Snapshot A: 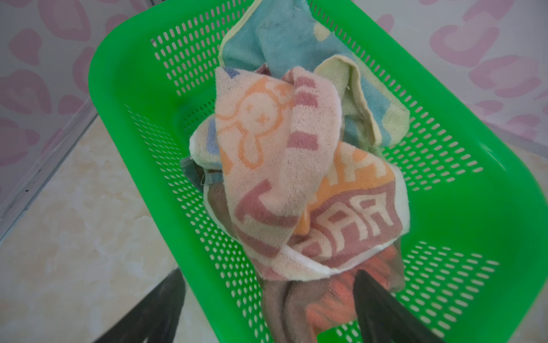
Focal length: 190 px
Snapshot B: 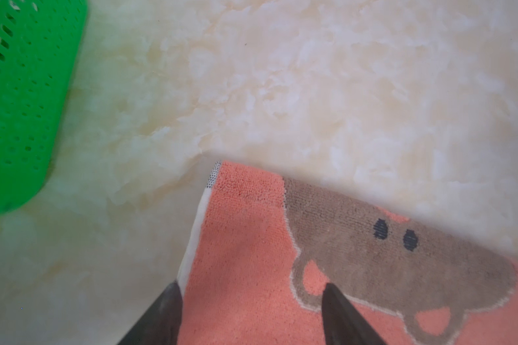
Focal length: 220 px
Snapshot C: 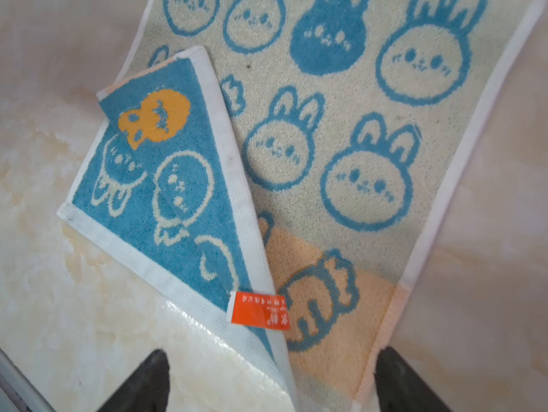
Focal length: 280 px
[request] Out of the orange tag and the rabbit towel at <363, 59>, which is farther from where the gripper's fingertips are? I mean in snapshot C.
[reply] the rabbit towel
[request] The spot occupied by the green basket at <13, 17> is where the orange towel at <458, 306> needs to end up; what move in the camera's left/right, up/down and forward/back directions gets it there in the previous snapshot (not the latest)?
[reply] left by 27cm, then up by 16cm, then back by 2cm
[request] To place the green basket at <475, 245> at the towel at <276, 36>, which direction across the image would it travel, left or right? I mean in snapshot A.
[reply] left
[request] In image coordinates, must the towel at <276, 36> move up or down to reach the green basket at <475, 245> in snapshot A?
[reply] down
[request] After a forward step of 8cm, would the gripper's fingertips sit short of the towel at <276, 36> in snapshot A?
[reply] yes
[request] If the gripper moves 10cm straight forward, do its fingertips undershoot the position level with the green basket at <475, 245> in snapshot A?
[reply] no
